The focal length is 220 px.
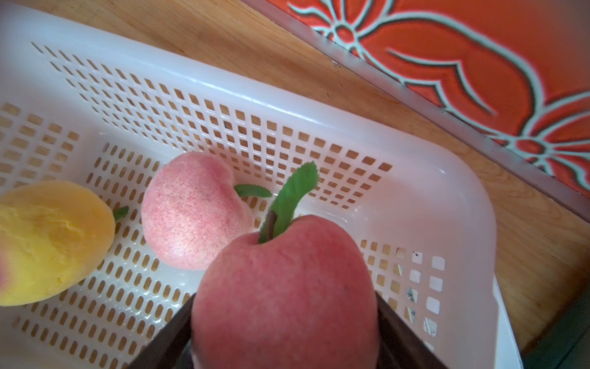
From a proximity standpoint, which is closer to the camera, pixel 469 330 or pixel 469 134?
pixel 469 330

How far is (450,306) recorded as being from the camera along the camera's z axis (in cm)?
11.8

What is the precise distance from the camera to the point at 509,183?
0.23 meters

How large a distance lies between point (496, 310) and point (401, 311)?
0.05 metres

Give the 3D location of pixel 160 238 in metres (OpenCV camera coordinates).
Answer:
(-0.086, 0.032, 0.134)

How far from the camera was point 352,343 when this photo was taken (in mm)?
66

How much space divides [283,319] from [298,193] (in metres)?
0.06

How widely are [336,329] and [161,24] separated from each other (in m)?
0.34

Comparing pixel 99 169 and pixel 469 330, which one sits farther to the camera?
pixel 99 169

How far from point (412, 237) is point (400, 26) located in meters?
0.20

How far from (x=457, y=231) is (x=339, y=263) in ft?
0.28

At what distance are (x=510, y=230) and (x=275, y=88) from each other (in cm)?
26.1

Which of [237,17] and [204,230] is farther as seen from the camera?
[237,17]

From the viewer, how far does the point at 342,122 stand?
121mm

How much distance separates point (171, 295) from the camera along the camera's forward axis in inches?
7.53

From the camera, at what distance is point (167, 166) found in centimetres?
14.6

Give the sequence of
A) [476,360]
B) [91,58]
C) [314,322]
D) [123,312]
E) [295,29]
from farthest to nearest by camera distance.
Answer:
[295,29] → [123,312] → [91,58] → [476,360] → [314,322]

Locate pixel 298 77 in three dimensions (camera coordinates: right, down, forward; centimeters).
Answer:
(0.3, -11.6, 24.7)

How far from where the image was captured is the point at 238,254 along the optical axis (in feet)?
0.25

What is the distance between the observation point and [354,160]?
136 millimetres

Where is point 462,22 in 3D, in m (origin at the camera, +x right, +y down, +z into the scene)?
(0.144, -0.130, 0.190)

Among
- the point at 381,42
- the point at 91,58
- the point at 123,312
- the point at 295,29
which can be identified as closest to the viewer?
the point at 91,58

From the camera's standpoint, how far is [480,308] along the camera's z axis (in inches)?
4.28
